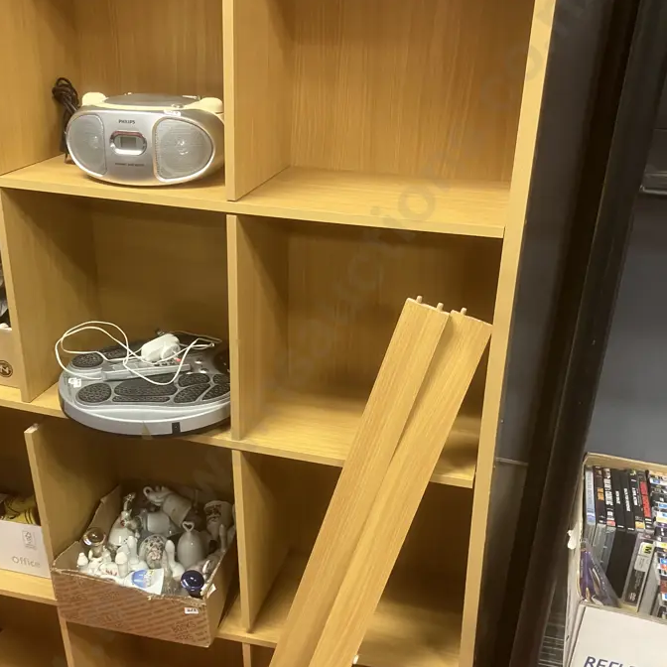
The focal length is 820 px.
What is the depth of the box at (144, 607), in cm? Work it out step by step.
Edges: (56, 558), (217, 634)
True span ≈ 36.5 cm
Apparent span = √((217 - 56)² + (634 - 558)²) = 178 px
Depth = focal length × true span / apparent span = 820 × 36.5 / 178 = 168.1 cm
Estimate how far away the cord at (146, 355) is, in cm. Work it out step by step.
Edges: (55, 357), (210, 370)
True span ≈ 29.4 cm
Apparent span = √((210 - 55)² + (370 - 357)²) = 156 px
Depth = focal length × true span / apparent span = 820 × 29.4 / 156 = 154.5 cm
